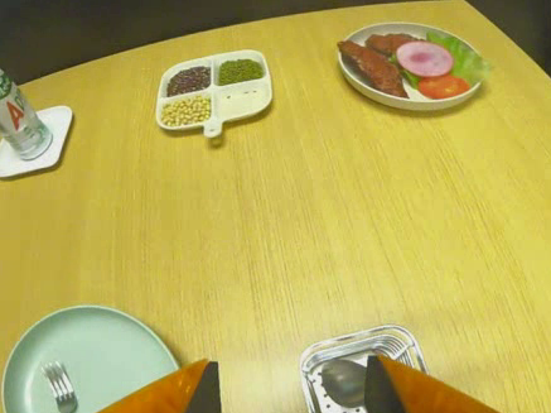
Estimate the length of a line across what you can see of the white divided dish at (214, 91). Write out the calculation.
Real span ≈ 16.9 cm
Opposite edges: (156, 108), (271, 83)
Span in pixels = √((271 − 156)² + (108 − 83)²) = 118 px
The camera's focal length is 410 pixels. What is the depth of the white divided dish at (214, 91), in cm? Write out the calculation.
Depth = focal length × real span / span in pixels = 410 × 16.9 / 118 = 58.7 cm
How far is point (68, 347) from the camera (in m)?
0.33
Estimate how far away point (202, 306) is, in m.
0.37
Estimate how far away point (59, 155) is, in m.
0.51
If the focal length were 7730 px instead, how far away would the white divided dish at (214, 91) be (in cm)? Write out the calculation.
Depth = focal length × real span / span in pixels = 7730 × 16.9 / 118 = 1107.1 cm
